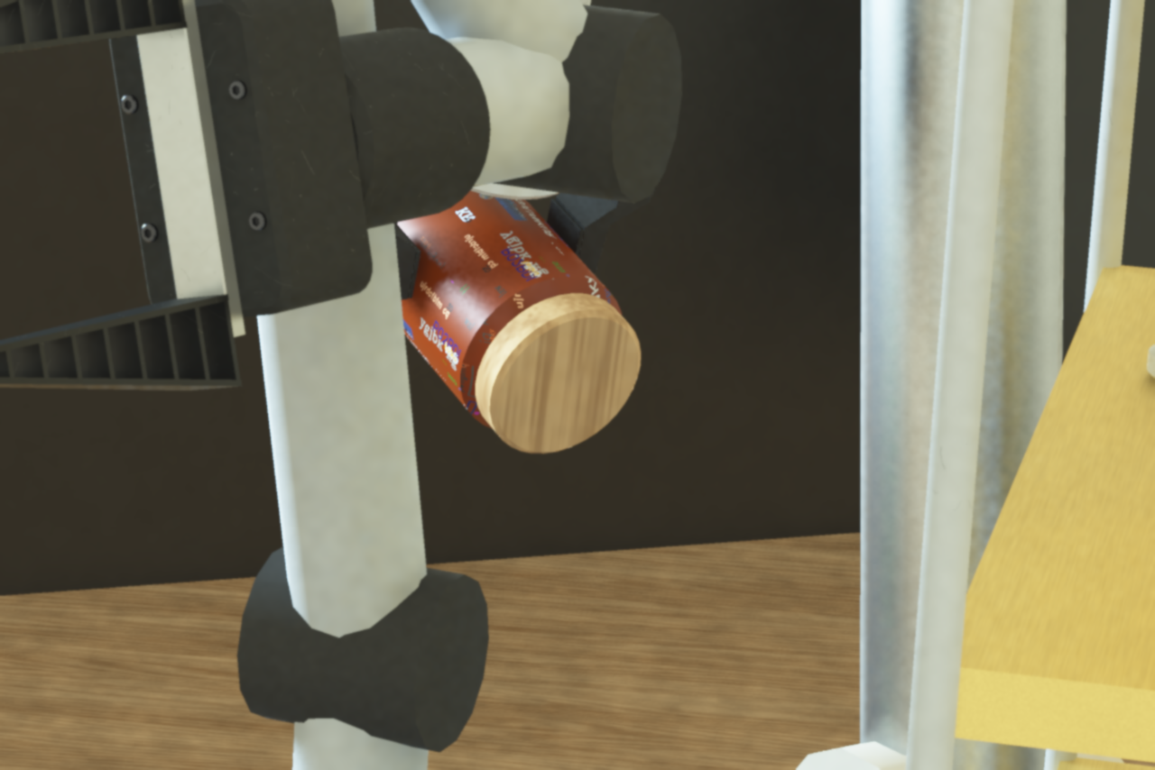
the jar at pixel x=518, y=325 depth (from camera): 138 centimeters.
the surface at x=825, y=754 distance to camera: 122 centimeters.
the surface at x=331, y=765 distance from lens: 120 centimeters.
camera-to-surface at x=374, y=383 distance: 114 centimeters.
the surface at x=751, y=569 depth: 476 centimeters.
